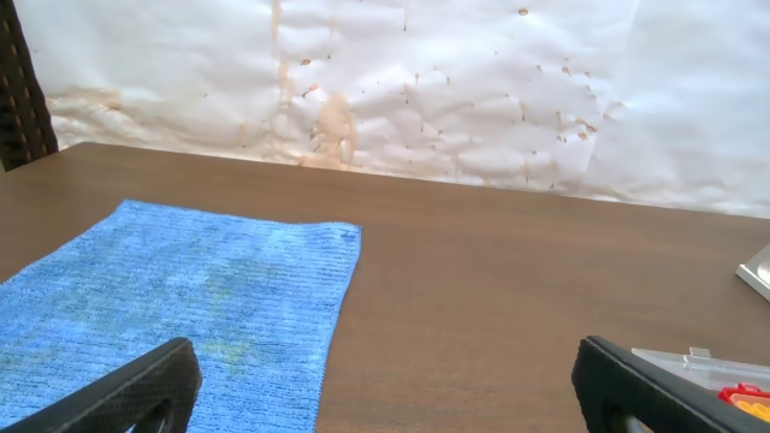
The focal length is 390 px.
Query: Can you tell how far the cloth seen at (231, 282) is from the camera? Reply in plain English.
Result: I'd estimate 37.0 centimetres.
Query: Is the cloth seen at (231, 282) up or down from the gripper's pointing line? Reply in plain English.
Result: You'd move down.
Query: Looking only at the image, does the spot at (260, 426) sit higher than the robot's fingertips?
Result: No.
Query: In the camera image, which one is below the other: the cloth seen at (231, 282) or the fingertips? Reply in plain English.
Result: In the camera image, the fingertips are below the cloth seen at (231, 282).
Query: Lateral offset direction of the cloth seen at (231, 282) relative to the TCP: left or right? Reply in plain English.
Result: Easy: left.
